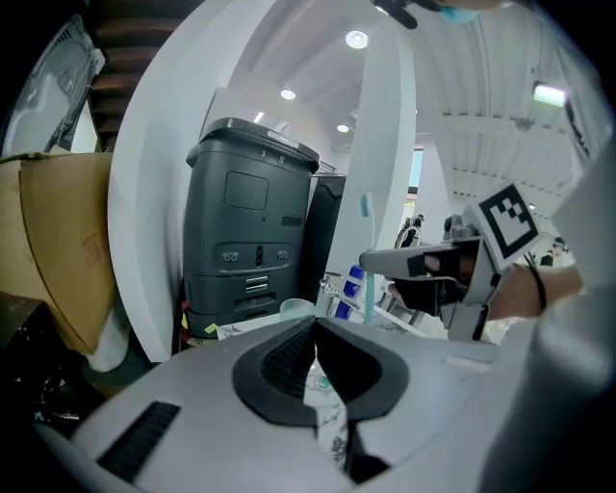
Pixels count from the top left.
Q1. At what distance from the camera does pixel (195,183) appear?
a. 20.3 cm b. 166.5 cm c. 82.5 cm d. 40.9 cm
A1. d

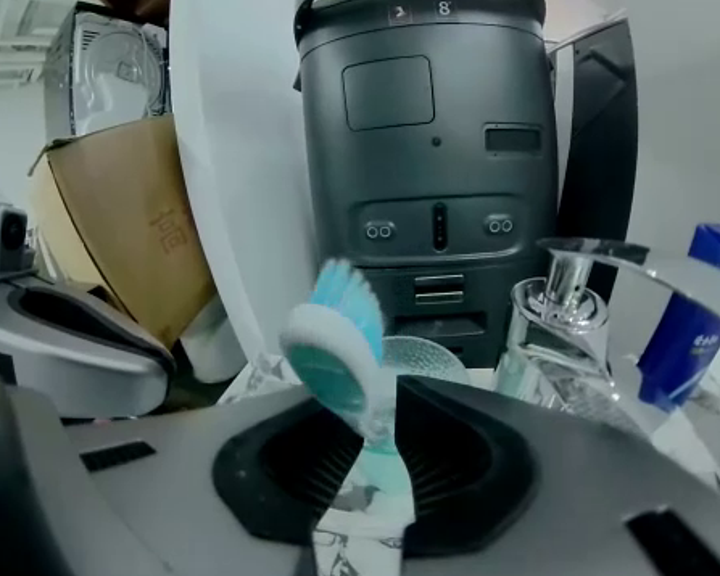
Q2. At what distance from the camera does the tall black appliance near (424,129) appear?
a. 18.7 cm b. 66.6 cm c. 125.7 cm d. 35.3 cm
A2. d

